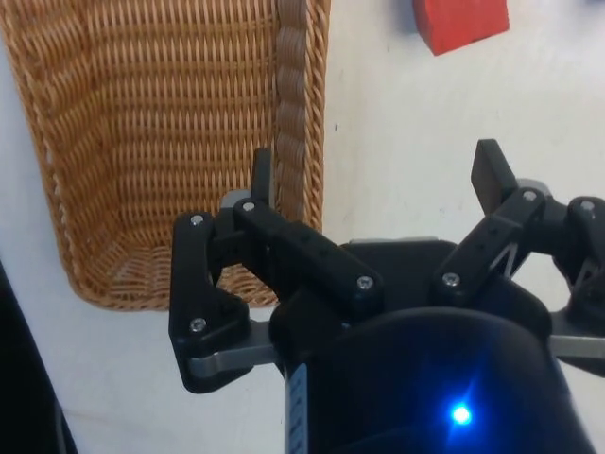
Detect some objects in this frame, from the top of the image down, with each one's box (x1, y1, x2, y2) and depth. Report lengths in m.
brown wicker basket: [0, 0, 330, 310]; 0.417 m
red block: [413, 0, 510, 55]; 0.360 m

